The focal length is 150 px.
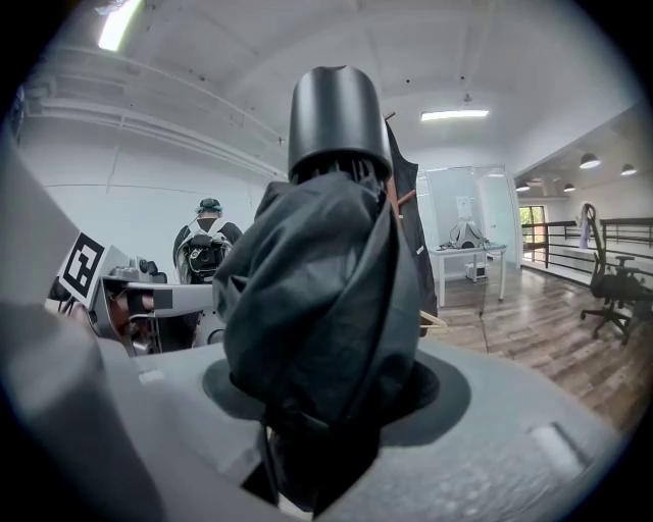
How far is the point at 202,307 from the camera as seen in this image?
135mm

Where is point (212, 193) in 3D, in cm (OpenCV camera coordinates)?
(-210.3, -118.8, 228.7)

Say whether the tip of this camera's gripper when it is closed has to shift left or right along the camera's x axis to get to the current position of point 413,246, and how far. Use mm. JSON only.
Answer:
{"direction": "right", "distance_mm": 338}

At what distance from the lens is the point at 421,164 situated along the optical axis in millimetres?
2909

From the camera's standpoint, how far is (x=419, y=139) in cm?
278.4

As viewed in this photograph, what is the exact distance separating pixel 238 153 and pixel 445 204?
167.38 inches

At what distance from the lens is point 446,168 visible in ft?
8.787

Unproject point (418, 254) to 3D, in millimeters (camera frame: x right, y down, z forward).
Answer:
(355, -17, 559)

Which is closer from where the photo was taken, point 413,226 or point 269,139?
point 413,226

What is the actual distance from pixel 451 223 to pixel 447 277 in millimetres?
1188

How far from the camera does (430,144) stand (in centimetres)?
271.7

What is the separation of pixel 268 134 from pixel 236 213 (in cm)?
186.1

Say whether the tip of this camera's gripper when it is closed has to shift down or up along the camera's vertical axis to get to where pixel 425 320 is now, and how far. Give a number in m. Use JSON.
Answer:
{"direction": "down", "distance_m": 0.229}

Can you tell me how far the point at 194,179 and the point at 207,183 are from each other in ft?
0.825

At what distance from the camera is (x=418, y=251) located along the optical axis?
0.559 metres

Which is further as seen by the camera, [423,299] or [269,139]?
[269,139]

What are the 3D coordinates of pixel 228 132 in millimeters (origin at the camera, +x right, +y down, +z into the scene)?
(-1865, -2348, 2068)

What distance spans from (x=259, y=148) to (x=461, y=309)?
15.512 ft

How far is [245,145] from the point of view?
8.226ft

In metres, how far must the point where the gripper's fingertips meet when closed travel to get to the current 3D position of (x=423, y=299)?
0.642

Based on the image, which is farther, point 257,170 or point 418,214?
point 257,170

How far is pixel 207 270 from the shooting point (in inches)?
9.02

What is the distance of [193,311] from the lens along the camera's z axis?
12.8 cm

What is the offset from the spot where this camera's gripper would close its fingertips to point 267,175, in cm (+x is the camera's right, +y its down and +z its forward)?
(-137.0, -192.6, 300.3)

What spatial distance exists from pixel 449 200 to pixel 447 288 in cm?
191.0
